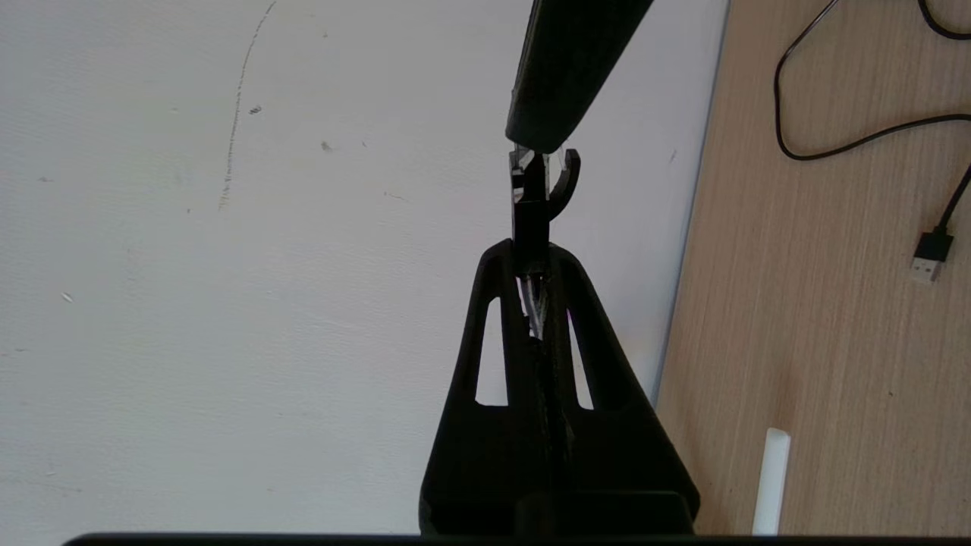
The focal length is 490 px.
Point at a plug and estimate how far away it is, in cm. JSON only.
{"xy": [931, 251], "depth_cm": 30.5}
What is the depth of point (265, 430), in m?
0.314
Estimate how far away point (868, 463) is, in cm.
31.2
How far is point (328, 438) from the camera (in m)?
0.330
